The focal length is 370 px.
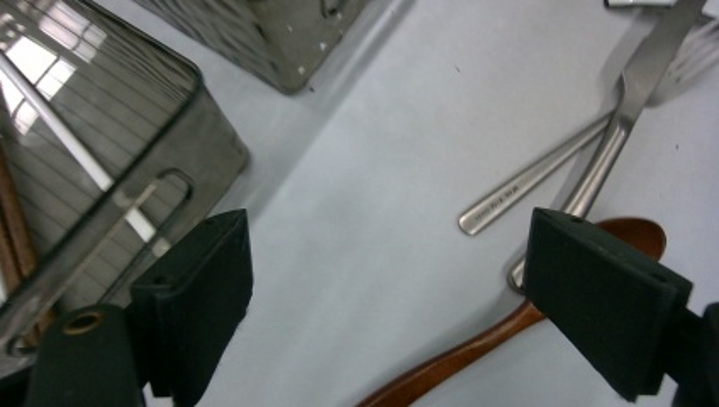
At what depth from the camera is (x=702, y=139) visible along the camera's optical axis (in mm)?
212

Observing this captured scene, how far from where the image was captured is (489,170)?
20.7 centimetres

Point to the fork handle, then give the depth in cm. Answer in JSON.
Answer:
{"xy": [528, 180], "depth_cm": 20.5}

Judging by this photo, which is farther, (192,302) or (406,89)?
(406,89)

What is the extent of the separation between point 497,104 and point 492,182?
48 mm

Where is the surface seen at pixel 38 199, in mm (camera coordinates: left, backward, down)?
(175, -199, -3)

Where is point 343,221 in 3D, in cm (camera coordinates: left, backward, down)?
(0.9, -20.0, 0.9)

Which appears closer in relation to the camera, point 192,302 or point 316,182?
point 192,302

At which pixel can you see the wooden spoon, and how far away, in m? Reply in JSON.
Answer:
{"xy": [511, 328], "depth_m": 0.180}

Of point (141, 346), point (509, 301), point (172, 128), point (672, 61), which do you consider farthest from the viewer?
point (672, 61)

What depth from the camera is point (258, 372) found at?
7.16 inches

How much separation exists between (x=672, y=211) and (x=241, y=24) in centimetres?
24.6

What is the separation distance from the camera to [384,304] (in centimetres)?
19.0

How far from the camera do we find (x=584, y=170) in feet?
0.680

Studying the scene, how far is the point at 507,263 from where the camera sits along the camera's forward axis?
196mm

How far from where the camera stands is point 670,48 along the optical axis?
21.1 cm

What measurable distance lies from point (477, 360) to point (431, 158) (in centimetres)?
10.8

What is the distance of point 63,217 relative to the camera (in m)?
0.197

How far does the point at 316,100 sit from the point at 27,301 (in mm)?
157
